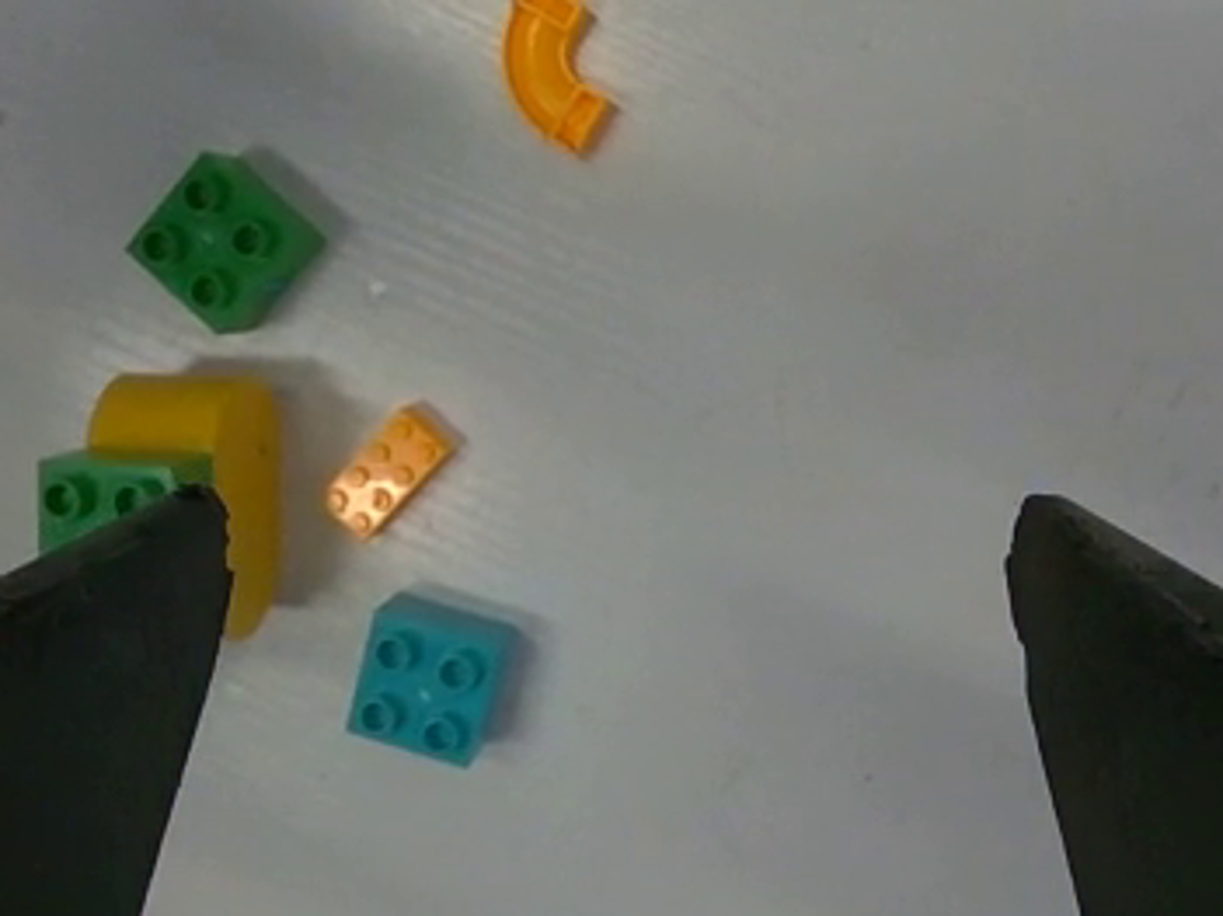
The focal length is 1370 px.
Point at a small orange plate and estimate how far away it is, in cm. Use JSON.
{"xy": [391, 468], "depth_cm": 33.4}
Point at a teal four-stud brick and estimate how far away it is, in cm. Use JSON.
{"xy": [440, 677], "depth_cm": 32.3}
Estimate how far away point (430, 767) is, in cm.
34.7
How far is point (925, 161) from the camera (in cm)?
32.2
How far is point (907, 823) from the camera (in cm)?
33.3
